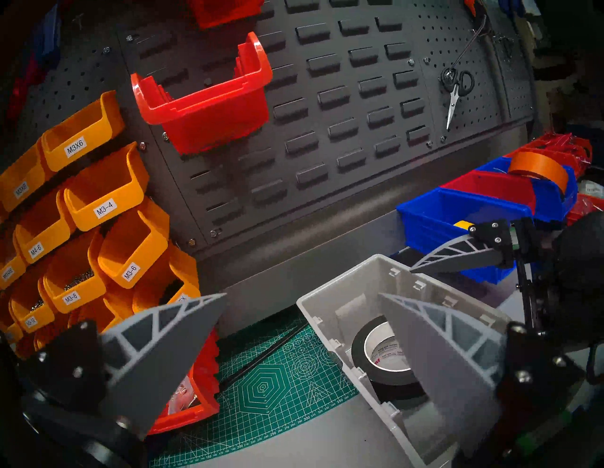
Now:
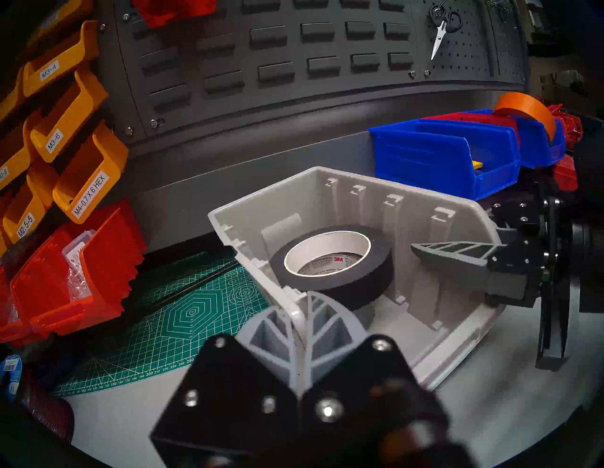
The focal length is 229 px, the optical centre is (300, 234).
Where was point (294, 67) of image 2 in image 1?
[327, 167]
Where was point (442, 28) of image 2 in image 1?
[454, 93]
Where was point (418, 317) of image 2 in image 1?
hidden
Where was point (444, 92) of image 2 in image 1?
[460, 150]
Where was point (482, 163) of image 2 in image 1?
hidden
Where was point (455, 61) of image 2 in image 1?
[468, 117]
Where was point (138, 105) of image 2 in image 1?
[197, 220]
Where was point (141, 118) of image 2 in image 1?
[201, 230]
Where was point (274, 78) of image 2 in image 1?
[310, 180]
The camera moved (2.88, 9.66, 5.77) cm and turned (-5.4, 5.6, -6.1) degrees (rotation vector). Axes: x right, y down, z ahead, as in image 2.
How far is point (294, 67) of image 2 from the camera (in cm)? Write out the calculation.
Same point in image 1: (327, 167)
Lens distortion: too large to triangulate
Depth ≈ 30.1 cm
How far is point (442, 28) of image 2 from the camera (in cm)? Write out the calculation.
Same point in image 1: (454, 93)
Lens distortion: too large to triangulate
Depth ≈ 31.4 cm
